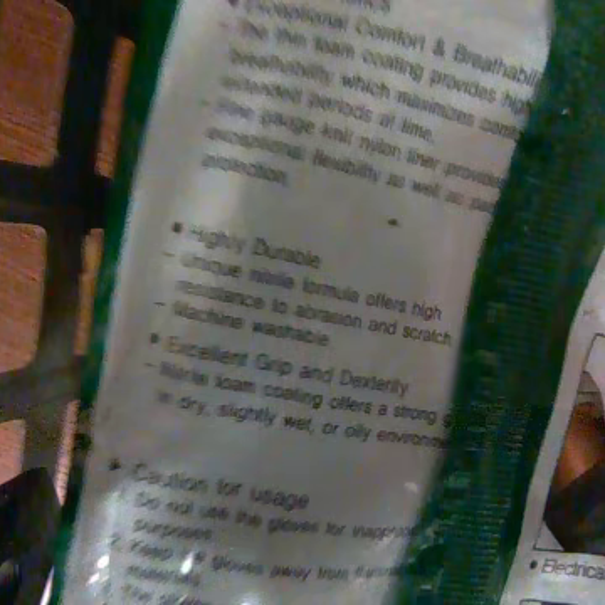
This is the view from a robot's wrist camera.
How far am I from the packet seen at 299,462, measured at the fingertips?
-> 15 mm.
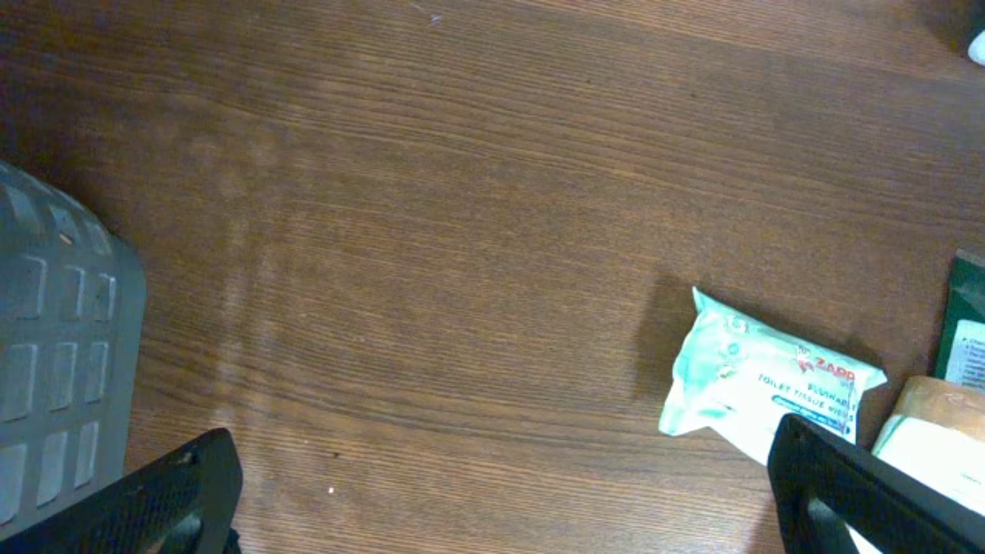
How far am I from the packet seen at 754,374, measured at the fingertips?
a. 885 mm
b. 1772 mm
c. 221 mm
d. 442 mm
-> c. 221 mm
